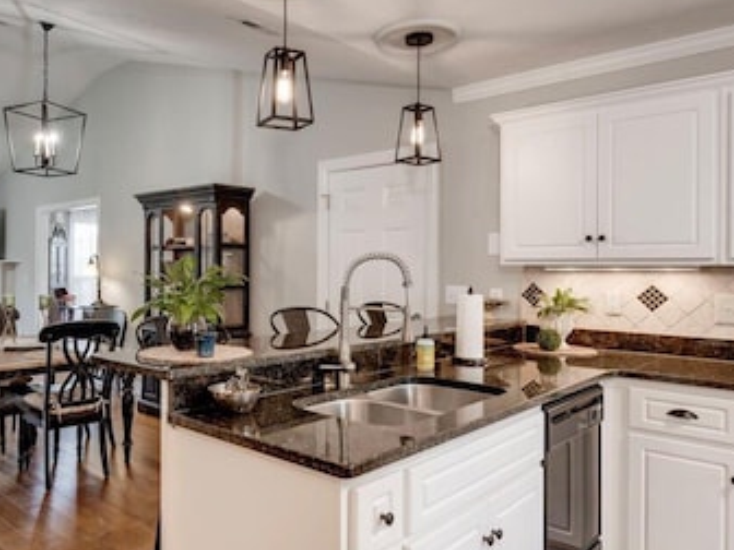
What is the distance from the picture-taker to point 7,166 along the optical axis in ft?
26.7

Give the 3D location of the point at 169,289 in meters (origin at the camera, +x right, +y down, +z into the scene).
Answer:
(-0.65, 0.05, 1.95)

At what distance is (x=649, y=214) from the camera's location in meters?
3.09

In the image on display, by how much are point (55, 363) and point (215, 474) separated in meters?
2.39

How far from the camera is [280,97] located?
2168 mm

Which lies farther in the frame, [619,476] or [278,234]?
[278,234]

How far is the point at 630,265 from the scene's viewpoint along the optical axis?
10.5 ft

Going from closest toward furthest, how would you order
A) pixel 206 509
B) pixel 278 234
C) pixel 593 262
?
pixel 206 509 → pixel 593 262 → pixel 278 234

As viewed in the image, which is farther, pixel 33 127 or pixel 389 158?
pixel 33 127

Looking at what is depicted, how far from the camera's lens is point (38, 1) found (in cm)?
337

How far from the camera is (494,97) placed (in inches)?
144

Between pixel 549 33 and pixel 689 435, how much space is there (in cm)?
178

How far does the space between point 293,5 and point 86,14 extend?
1.63 m

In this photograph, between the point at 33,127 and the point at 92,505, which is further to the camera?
the point at 33,127

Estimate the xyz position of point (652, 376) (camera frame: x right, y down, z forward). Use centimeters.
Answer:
(111, 41, 278)

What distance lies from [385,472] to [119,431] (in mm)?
3956

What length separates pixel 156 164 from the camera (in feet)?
19.4

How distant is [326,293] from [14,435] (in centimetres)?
266

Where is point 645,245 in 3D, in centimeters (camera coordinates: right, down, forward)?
(122, -14, 310)

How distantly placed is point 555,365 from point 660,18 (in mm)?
1533

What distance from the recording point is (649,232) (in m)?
3.09

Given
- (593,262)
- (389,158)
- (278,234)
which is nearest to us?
(593,262)

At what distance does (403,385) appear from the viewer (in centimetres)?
249
